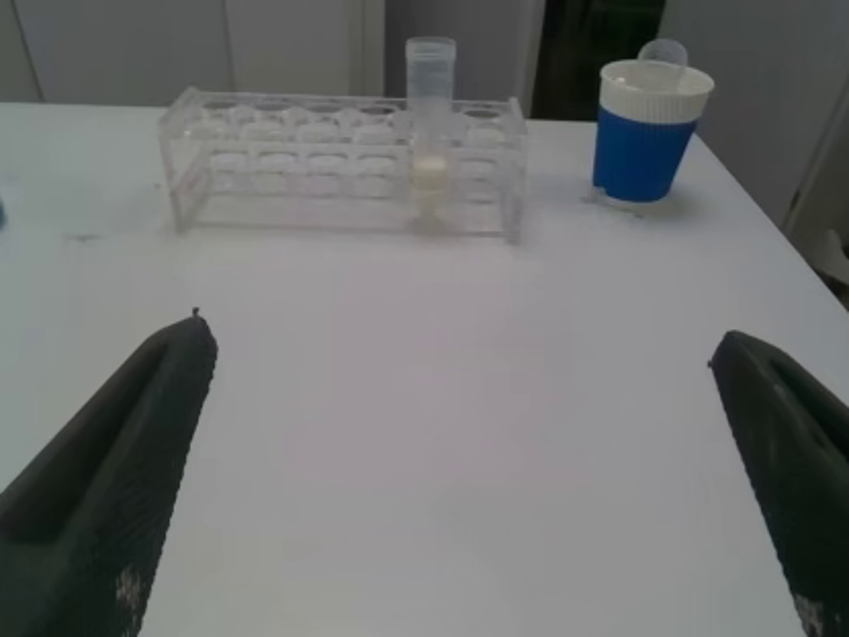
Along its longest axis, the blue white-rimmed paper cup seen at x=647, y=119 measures 10 cm.
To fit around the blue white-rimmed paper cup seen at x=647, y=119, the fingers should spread 6 cm.
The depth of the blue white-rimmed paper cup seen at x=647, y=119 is 45 cm.
